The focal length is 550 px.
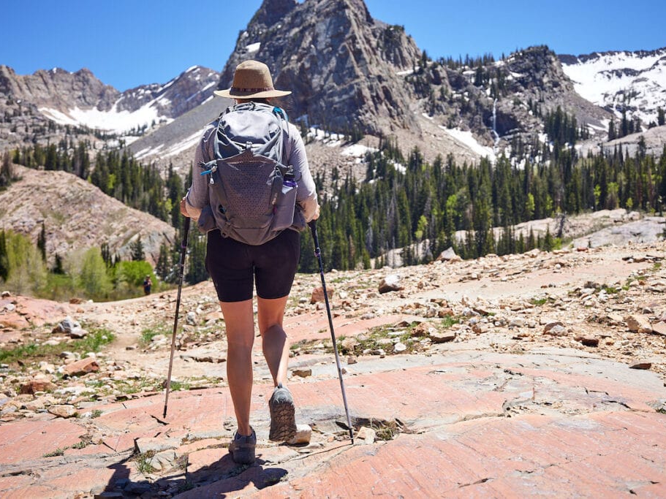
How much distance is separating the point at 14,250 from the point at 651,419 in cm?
4917

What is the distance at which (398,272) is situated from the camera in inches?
604

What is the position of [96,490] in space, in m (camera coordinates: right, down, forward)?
(-1.39, 1.41, 3.17)

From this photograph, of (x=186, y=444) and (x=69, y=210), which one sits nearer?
(x=186, y=444)

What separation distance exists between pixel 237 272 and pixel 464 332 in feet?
15.2

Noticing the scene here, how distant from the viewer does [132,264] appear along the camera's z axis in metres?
53.0

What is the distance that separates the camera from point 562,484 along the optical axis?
2.65 meters

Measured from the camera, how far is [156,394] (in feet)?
18.7

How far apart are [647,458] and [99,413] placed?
14.1ft

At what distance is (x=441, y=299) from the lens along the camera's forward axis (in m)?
9.52

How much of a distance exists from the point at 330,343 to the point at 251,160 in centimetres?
482

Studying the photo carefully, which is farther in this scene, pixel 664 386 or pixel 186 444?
pixel 664 386

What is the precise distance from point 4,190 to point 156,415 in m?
70.3

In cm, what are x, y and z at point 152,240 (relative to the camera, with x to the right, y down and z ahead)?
(-2201, -116, 6608)

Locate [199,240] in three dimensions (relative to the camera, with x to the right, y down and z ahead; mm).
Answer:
(-19347, -1270, 78497)

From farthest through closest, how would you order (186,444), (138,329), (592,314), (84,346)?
(138,329) > (84,346) > (592,314) > (186,444)

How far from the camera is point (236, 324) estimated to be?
3.43 m

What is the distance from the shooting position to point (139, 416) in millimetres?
4753

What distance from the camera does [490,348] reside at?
6368 mm

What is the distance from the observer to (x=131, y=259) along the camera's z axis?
62.1 metres

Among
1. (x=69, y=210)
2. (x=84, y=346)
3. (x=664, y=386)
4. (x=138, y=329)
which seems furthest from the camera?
(x=69, y=210)

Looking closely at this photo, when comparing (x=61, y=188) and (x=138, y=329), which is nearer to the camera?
(x=138, y=329)

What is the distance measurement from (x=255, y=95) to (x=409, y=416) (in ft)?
8.20
